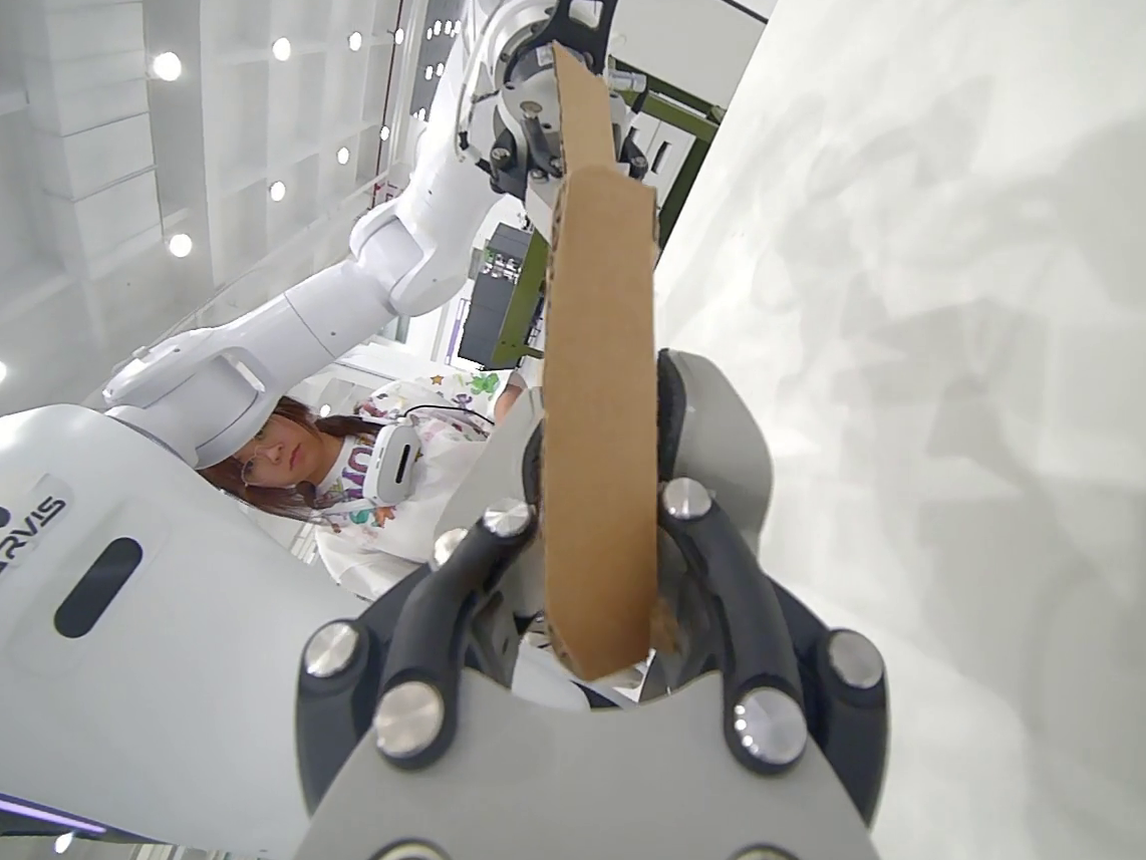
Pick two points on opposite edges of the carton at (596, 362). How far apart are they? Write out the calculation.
Actual span ≈ 2.1 cm
Endpoints: (544, 362), (654, 362)
Span in the image = 654 - 544 = 110 px
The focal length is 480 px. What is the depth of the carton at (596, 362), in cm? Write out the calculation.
Distance = focal length × actual span / span in the image = 480 × 2.1 / 110 = 9.2 cm
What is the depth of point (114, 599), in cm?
28.6
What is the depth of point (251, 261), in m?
4.79
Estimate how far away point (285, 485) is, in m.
0.81
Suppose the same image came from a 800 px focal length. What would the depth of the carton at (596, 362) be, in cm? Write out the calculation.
Distance = focal length × actual span / span in the image = 800 × 2.1 / 110 = 15.3 cm
